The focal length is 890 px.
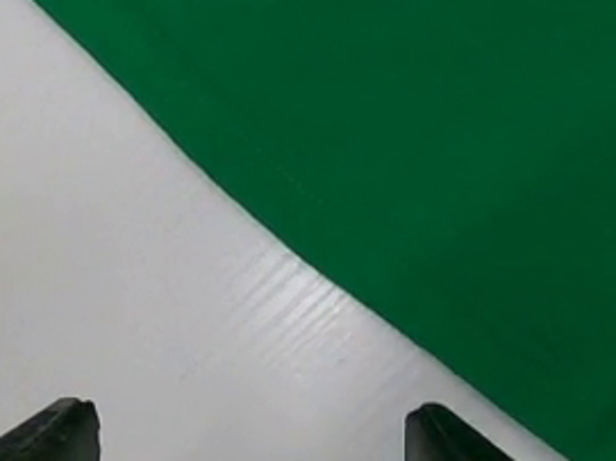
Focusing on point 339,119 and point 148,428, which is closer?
point 339,119

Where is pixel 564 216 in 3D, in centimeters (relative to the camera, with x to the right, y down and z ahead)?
(6.2, -0.3, 21.9)

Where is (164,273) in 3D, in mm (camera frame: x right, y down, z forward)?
(-41, 13, 256)

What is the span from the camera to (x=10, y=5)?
0.264m

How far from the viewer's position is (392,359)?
9.33 inches

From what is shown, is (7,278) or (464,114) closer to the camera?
(464,114)

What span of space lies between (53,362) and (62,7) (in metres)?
0.105

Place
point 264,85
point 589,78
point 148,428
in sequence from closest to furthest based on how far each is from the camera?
point 589,78
point 264,85
point 148,428

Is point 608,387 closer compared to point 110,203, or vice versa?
point 608,387

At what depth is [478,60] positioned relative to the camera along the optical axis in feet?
0.732

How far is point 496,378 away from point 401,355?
1.01 inches

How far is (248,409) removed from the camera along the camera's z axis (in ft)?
0.824

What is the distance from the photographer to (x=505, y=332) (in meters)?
0.226

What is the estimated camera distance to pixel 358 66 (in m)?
0.232

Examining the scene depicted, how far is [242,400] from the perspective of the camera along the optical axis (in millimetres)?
252

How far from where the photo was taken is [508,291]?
22.5 centimetres

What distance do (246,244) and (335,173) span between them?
33mm

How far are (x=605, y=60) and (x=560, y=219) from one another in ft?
0.126

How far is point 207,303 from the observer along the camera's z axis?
0.828 feet

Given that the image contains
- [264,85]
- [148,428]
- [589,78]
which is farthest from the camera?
[148,428]

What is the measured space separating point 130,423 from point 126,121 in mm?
90

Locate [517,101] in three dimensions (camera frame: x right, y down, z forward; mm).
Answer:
(51, -31, 221)

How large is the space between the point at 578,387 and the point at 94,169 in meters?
0.147
